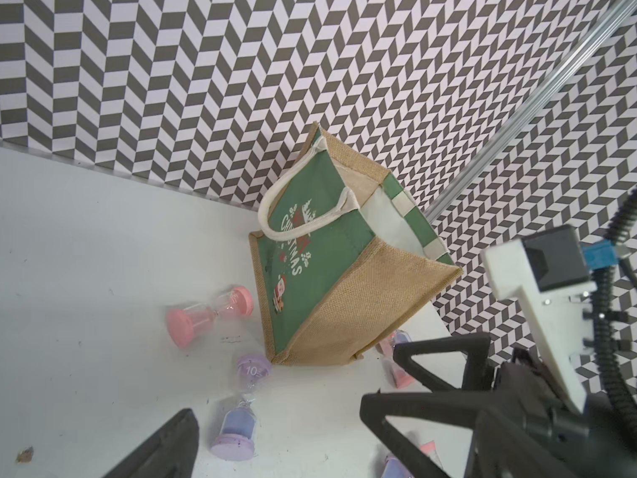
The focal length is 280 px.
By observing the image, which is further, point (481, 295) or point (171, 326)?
point (481, 295)

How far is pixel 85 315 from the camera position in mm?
304

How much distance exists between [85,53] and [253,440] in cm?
49.5

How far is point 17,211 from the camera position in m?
0.334

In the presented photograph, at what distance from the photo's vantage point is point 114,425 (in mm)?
261

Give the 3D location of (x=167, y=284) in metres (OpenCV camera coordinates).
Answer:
(-0.208, 0.059, 0.381)

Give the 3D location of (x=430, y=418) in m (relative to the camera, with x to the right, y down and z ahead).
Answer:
(0.060, 0.090, 0.150)

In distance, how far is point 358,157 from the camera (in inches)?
19.07

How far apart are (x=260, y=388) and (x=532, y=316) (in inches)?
12.52

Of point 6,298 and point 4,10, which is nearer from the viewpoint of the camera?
point 6,298

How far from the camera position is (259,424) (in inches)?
13.18

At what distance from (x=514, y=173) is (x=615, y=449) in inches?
29.63

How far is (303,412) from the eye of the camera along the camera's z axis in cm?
37.6

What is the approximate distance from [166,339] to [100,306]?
0.262ft

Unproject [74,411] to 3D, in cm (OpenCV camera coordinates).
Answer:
(-22.7, 14.9, 25.1)

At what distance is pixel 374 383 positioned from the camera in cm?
48.3

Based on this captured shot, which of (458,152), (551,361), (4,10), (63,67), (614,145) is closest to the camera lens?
(551,361)

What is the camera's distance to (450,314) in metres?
0.830

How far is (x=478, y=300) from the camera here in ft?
2.541

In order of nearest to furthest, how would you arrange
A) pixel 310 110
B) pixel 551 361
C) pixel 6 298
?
pixel 551 361 < pixel 6 298 < pixel 310 110

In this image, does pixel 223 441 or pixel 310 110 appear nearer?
pixel 223 441

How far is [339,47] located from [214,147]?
0.878ft

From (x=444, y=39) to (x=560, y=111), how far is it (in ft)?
1.220
